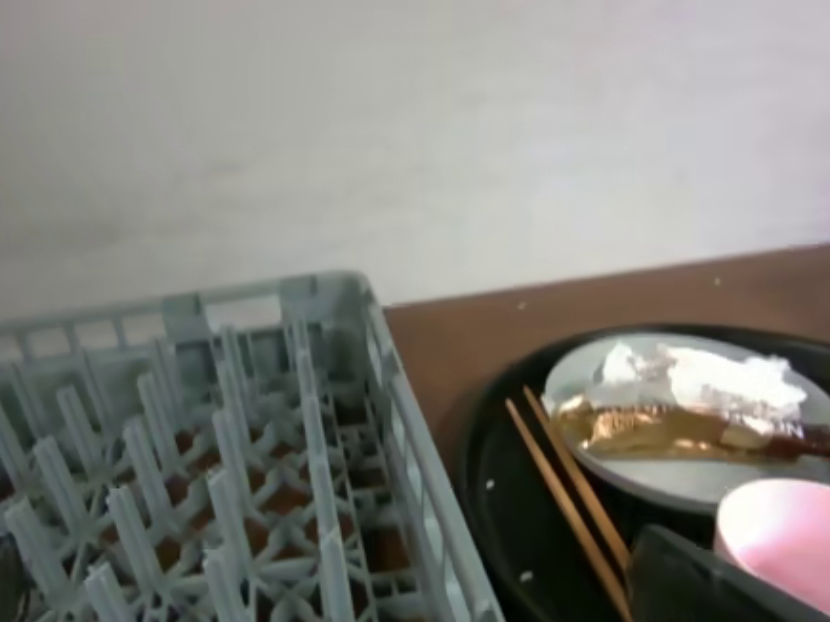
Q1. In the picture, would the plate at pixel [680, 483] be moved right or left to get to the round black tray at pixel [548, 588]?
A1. Left.

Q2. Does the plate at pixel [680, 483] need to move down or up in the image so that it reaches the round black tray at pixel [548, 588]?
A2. Down.

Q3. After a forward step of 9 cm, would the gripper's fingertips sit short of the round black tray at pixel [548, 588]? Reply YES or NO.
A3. YES.

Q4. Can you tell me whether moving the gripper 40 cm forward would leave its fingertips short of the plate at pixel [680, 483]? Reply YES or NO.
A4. NO.

